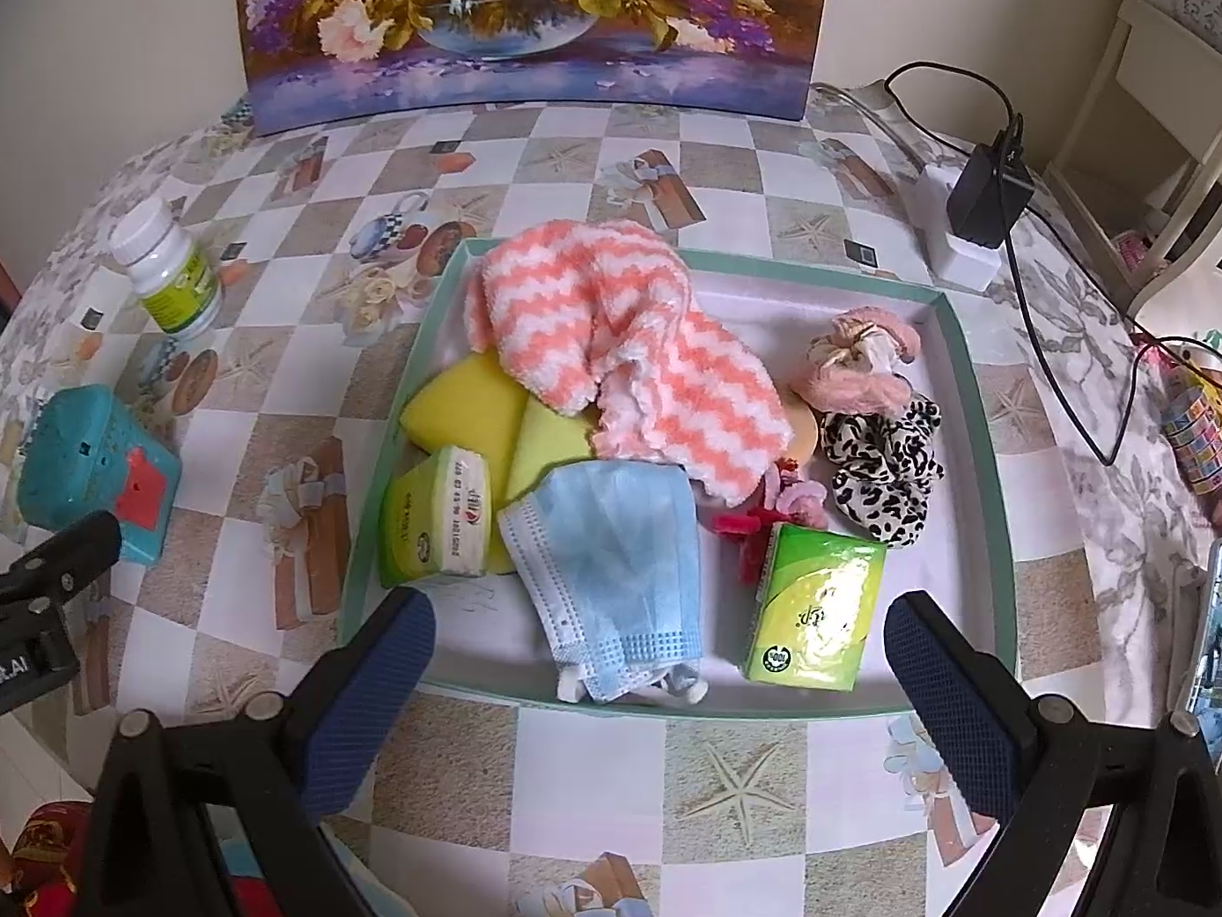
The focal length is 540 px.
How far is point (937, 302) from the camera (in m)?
0.292
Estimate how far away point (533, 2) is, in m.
0.355
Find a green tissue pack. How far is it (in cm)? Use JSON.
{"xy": [818, 589], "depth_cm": 19.5}
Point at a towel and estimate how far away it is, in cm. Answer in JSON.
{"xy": [588, 311], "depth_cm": 23.4}
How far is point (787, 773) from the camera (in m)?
0.193
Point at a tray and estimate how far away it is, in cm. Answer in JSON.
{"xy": [490, 649], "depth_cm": 21.0}
